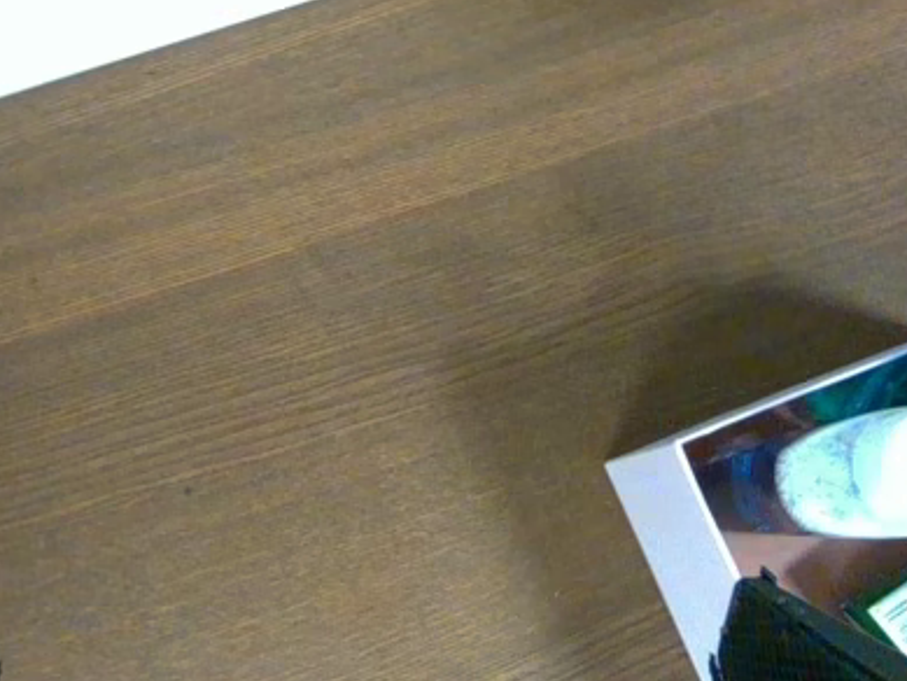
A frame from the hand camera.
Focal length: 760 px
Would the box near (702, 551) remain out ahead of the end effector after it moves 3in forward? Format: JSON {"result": true}
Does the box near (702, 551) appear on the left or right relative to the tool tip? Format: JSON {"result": "right"}
